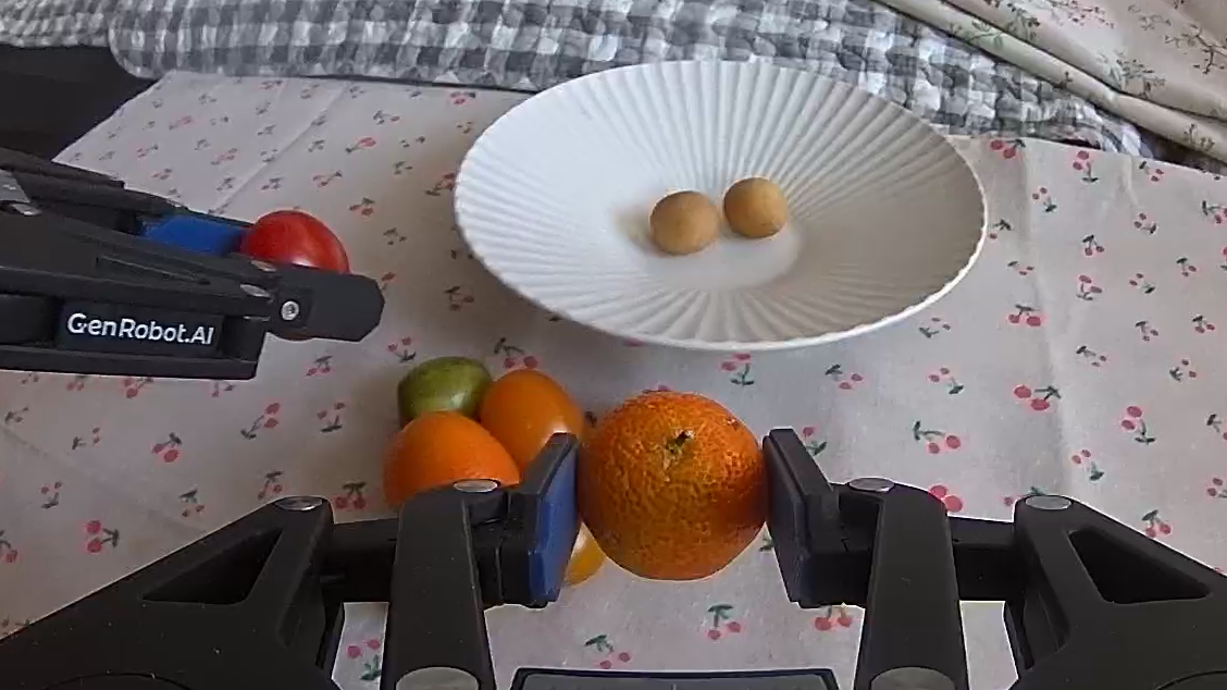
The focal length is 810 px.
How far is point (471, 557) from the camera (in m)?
0.078
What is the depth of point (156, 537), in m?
0.221
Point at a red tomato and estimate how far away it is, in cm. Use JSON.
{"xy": [285, 236], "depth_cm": 20.9}
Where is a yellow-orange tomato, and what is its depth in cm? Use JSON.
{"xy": [443, 447], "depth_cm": 21.8}
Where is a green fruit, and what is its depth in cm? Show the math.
Location: (448, 384)
Edge pixels: (397, 392), (490, 384)
Size in pixels = sqrt((490 - 397)^2 + (392 - 384)^2) = 93 px
Physical size: about 3.1 cm
Distance = focal length * physical size / size in pixels = 810 * 3.1 / 93 = 27.0 cm
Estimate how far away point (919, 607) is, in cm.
6.8
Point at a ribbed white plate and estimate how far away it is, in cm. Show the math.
Location: (564, 183)
Edge pixels: (456, 205), (982, 205)
Size in pixels = 982 - 456 = 526 px
Physical size: about 20.9 cm
Distance = focal length * physical size / size in pixels = 810 * 20.9 / 526 = 32.2 cm
